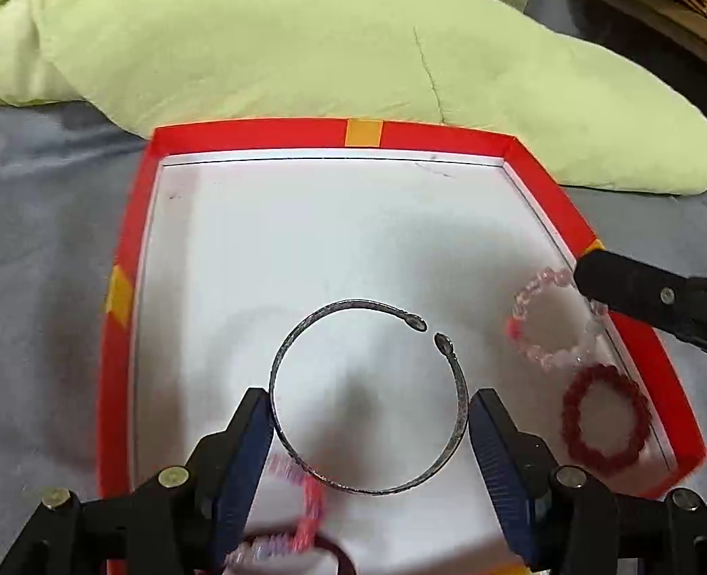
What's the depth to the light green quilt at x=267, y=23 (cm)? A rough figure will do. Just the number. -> 21
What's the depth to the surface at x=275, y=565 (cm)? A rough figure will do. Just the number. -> 12
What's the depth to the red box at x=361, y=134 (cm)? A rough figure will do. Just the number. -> 26
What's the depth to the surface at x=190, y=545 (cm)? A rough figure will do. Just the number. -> 6
